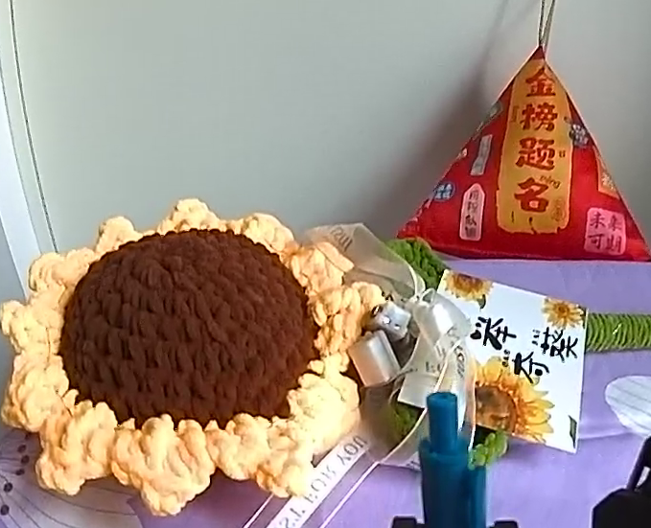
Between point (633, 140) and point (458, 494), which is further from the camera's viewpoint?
point (633, 140)

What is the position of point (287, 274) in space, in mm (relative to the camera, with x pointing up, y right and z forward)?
(-5, -20, 315)

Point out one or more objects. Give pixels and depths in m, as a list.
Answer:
- crochet sunflower (187, 359): 0.251 m

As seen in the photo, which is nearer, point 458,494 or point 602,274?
point 458,494

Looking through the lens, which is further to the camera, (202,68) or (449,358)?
(202,68)

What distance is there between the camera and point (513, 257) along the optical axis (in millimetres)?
478

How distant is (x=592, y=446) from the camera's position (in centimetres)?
27.5

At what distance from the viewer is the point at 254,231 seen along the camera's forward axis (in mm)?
355

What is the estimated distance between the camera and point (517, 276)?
0.408 meters

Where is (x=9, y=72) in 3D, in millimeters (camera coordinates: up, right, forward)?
(206, -327, 514)

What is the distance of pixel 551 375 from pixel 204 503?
0.189 meters

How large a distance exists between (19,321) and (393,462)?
0.683 ft

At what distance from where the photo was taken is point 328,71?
550 millimetres

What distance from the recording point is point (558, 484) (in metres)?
0.256

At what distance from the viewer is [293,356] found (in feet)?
0.908

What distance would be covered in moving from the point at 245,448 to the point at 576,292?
0.268 meters

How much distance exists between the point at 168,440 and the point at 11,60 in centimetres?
47.4

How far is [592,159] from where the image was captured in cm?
46.6
